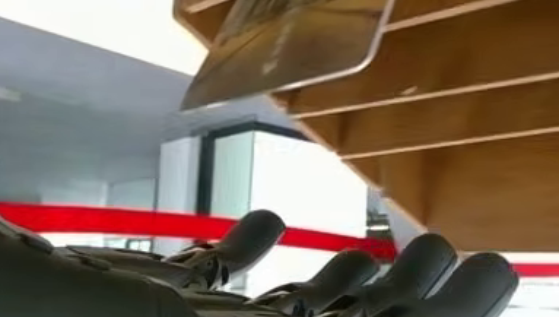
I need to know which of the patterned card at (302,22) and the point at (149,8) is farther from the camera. point at (149,8)
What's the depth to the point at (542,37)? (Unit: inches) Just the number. 5.8
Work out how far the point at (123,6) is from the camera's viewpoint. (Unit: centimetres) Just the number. 30.6
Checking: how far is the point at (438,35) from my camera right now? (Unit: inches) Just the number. 6.6
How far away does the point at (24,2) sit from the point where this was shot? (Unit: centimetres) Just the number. 30.7
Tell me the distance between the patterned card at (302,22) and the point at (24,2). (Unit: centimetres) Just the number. 21.9
